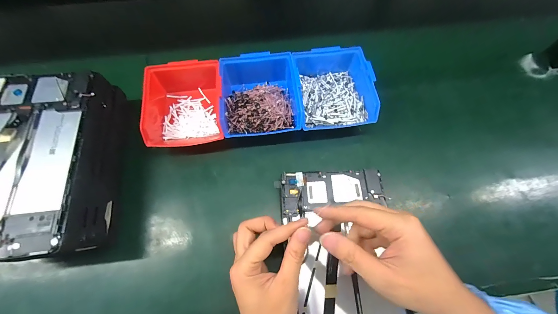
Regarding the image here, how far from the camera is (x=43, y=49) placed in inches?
46.13

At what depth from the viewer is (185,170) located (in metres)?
0.390

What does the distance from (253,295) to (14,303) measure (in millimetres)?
331

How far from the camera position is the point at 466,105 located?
441 millimetres

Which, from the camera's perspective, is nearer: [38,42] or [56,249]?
[56,249]

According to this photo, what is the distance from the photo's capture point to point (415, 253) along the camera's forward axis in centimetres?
20.7

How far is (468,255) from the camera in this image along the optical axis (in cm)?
33.7

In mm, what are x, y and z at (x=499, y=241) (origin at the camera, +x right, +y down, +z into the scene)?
(317, 121, 342)

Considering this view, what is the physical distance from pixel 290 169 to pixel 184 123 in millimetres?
196

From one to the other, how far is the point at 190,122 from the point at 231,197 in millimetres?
147

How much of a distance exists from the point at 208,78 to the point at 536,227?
57.1cm

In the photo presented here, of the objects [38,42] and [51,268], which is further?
[38,42]

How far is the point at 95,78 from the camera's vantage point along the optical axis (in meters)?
0.335

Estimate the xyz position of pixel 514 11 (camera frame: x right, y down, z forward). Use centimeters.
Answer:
(92.0, -56.8, 92.9)

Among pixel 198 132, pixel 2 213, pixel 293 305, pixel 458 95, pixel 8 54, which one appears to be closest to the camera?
pixel 293 305

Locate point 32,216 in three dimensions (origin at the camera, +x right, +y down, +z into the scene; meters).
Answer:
(-0.265, 0.064, 0.255)

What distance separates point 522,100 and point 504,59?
0.088 metres

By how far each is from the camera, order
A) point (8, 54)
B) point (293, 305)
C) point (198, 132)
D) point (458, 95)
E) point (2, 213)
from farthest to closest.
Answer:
point (8, 54) → point (458, 95) → point (198, 132) → point (2, 213) → point (293, 305)

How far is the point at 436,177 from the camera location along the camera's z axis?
38.9 cm

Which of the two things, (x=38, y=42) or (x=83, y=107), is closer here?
(x=83, y=107)

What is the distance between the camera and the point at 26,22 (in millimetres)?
1055

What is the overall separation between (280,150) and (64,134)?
29.0 centimetres

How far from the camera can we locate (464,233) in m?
0.348
